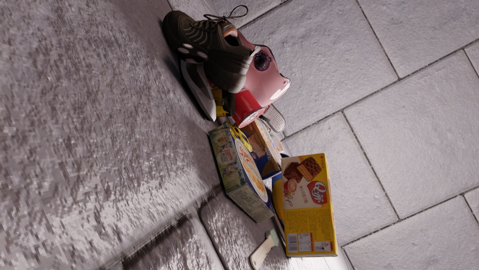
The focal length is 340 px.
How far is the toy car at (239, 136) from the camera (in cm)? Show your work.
Opposite edges: (225, 121), (252, 151)
Actual size across the line of sight: about 8.9 cm
Size in pixels = sqrt((252 - 225)^2 + (151 - 121)^2) = 40 px
Depth = focal length * actual size / size in pixels = 340 * 8.9 / 40 = 75.7 cm
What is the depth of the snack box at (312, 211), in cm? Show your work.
Opposite edges: (305, 155), (312, 256)
Actual size across the line of sight: about 23.8 cm
Size in pixels = sqrt((312 - 305)^2 + (256 - 155)^2) = 101 px
Depth = focal length * actual size / size in pixels = 340 * 23.8 / 101 = 80.1 cm
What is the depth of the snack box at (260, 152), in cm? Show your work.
Opposite edges: (254, 120), (277, 174)
Actual size across the line of sight: about 15.8 cm
Size in pixels = sqrt((277 - 254)^2 + (174 - 120)^2) = 59 px
Depth = focal length * actual size / size in pixels = 340 * 15.8 / 59 = 91.1 cm
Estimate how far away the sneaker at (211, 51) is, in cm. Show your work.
Opposite edges: (166, 14), (245, 80)
Actual size across the line of sight: about 20.5 cm
Size in pixels = sqrt((245 - 166)^2 + (80 - 14)^2) = 103 px
Depth = focal length * actual size / size in pixels = 340 * 20.5 / 103 = 67.7 cm
